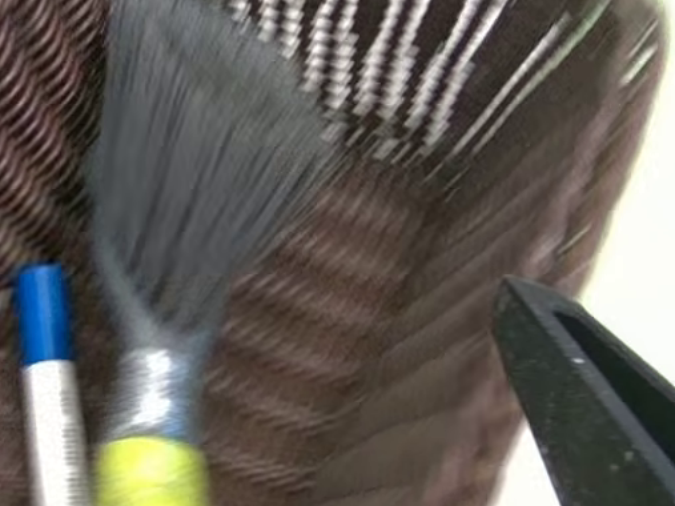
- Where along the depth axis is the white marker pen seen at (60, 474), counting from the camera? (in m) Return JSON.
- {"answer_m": 0.264}
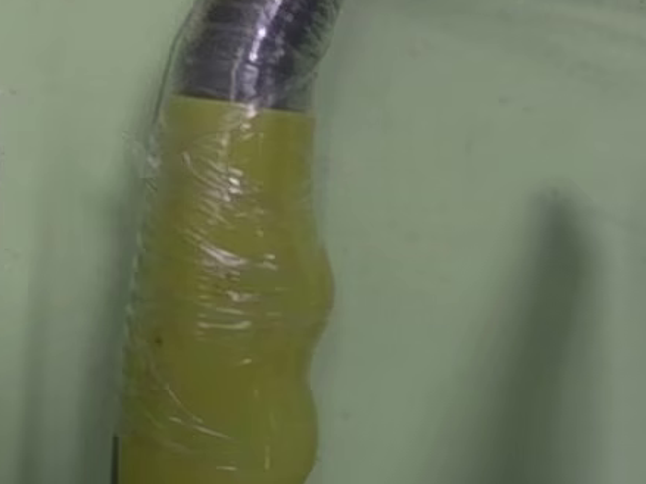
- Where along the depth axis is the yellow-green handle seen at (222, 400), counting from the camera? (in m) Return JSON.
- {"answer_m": 0.128}
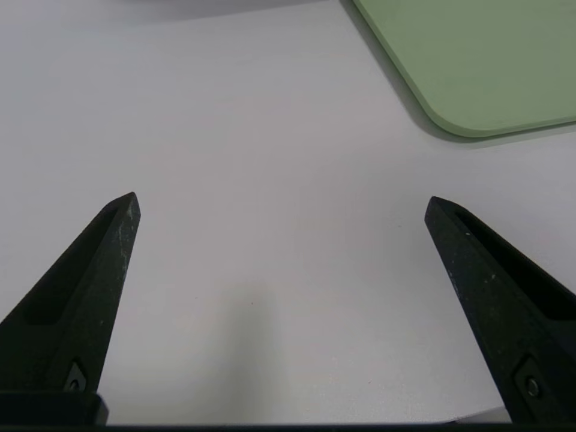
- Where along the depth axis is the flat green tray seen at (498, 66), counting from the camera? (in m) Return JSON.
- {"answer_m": 0.350}
